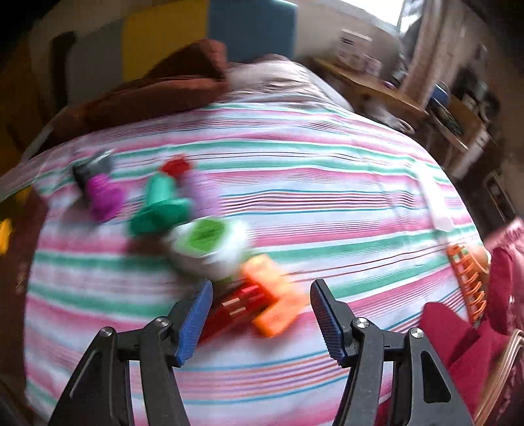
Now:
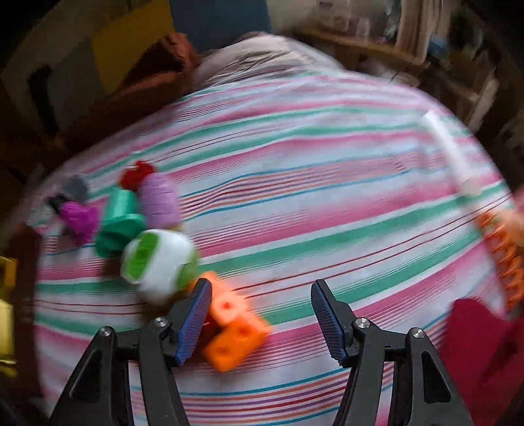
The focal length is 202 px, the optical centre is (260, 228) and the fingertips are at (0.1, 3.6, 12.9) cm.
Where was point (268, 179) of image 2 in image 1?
[292, 196]
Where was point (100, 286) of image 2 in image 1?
[125, 263]
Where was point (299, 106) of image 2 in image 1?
[318, 140]
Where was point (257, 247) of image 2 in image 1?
[285, 246]
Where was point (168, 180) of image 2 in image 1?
[207, 179]
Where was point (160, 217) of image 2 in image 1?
[202, 210]
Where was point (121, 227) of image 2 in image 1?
[166, 211]
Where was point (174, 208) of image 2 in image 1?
[214, 204]
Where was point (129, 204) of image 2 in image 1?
[171, 192]
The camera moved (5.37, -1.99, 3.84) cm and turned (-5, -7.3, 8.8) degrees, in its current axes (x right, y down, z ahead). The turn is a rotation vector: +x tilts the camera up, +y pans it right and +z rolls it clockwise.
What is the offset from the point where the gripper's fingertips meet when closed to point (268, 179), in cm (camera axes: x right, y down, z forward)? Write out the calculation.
Match in image 1: (292, 196)
Lens distortion: small
Corrected for the turn = (292, 196) rotated by (5, 7.3, -8.8) degrees = (313, 170)
Shift in x = 313 - 268 = 45 px
Pixels from centre = 313 - 260 = 53 px
Depth = (focal length × move right - pixels from centre × move ahead) / shift = (202 × 5.37 - 53 × 3.84) / 45 = (1084.74 - 203.52) / 45 = 881.22 / 45 = 19.6 cm
Right of the camera ≈ 0.7 cm
Down from the camera ≈ -4.9 cm
Offset = (right, down, depth) - fingertips = (0.7, -4.9, 19.6) - (0.1, 3.6, 12.9) = (0.6, -8.5, 6.7) cm
Between the fingers? no
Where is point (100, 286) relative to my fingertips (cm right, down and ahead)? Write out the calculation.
Match in image 1: (125, 263)
Lens distortion: too large to triangulate
Estimated depth ≈ 15.2 cm
Right of the camera ≈ -16.5 cm
Down from the camera ≈ 5.9 cm
Offset = (right, down, depth) - fingertips = (-16.5, 5.9, 15.2) - (0.1, 3.6, 12.9) = (-16.6, 2.3, 2.3) cm
Between the fingers? no
